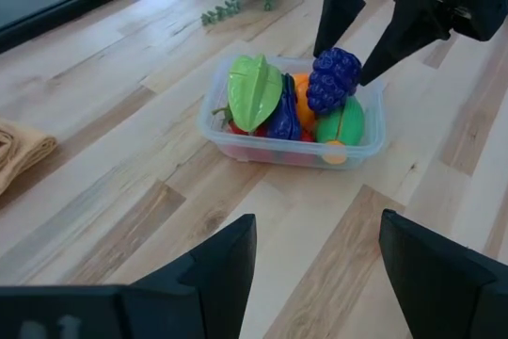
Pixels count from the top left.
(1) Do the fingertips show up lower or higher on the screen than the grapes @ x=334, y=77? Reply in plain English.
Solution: In the picture, the fingertips appear lower than the grapes @ x=334, y=77.
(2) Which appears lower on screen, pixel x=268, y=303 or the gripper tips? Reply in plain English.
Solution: In the image, pixel x=268, y=303 appears lower than the gripper tips.
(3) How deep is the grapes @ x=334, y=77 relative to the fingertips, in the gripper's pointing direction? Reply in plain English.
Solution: In the gripper's forward direction, the gap from the tips to the grapes @ x=334, y=77 measures 193 millimeters.
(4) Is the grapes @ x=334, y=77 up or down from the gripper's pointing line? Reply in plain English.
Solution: In the tool frame, pointing straight at the grapes @ x=334, y=77 requires the gripper to move up.
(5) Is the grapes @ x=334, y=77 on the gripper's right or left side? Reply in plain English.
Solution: Measured against the claw, the grapes @ x=334, y=77 lies right.
